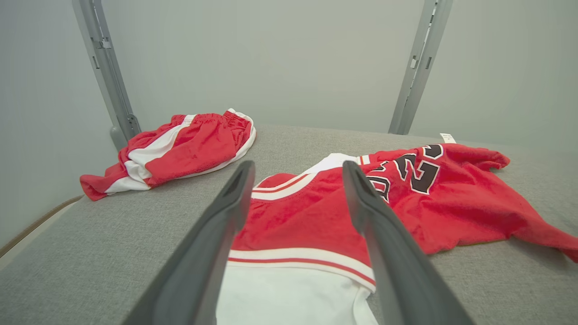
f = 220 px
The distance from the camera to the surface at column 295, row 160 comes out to 35.9 cm.
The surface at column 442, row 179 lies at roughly 30.3 cm from the camera.
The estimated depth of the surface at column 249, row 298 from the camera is 17.9 cm.
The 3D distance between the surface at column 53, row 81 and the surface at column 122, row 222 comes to 53.1 cm.
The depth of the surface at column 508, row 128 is 74.3 cm.
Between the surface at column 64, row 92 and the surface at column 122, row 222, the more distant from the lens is the surface at column 64, row 92.
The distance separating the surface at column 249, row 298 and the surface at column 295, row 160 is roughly 21.5 cm.
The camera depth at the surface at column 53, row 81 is 50.5 cm.
